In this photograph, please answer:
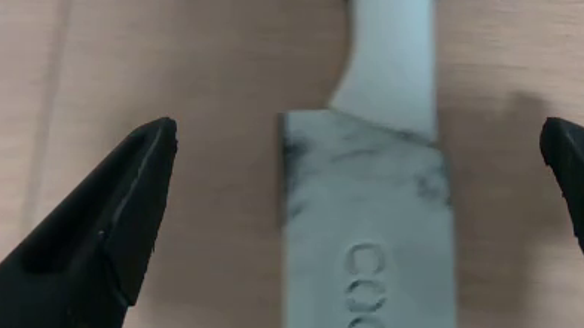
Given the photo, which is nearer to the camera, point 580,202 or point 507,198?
point 580,202

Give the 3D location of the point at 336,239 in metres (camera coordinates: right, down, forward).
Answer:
(0.012, 0.020, 0.132)

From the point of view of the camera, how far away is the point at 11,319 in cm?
7.0

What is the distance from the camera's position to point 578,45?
0.497 ft

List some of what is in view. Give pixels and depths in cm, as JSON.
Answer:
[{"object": "blade", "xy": [373, 261], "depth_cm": 13.0}]

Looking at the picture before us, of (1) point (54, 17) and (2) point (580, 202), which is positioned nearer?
(2) point (580, 202)

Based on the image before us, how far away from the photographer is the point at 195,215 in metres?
0.149

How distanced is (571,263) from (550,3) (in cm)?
8.5

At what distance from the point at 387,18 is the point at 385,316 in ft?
0.275

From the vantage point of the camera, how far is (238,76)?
0.511 ft

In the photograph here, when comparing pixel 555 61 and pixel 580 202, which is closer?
pixel 580 202

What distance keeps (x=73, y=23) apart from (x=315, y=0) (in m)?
0.080

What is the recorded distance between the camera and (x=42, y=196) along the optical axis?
0.152 m

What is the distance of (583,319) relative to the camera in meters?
0.138

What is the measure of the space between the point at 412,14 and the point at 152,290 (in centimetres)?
11.1

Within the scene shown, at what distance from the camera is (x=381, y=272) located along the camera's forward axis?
130 mm

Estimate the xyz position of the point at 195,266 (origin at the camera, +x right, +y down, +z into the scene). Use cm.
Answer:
(-2.8, 3.0, 14.6)

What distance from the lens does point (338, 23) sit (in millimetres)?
157
